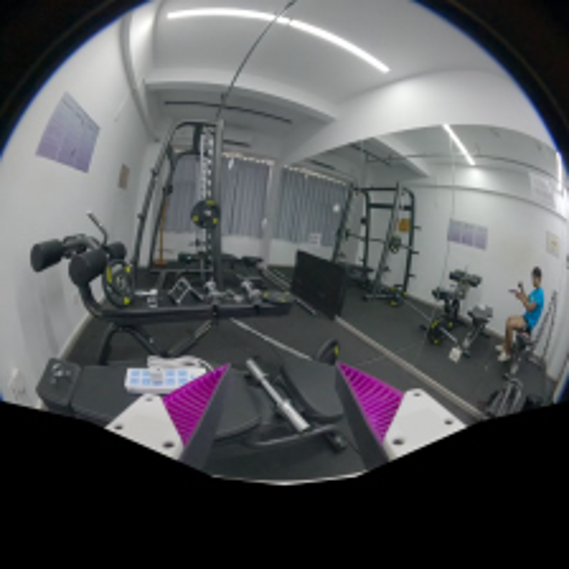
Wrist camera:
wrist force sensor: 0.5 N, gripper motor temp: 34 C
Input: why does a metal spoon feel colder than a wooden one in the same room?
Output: Metal conducts heat away from your hand faster than wood does.
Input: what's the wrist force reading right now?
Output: The wrist force sensor reads 0.5 N.
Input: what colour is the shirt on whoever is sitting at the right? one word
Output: blue
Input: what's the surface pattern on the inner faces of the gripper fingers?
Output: parallel ridges
Input: The gym floor near (306, 331) or the surface at (389, 306), farther from camera? Reply in plain English.
Output: Probably the surface at (389, 306).
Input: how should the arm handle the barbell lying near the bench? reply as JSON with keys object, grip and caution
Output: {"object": "barbell", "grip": "don't lift with this gripper", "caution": "likely too heavy, and it could roll if nudged"}
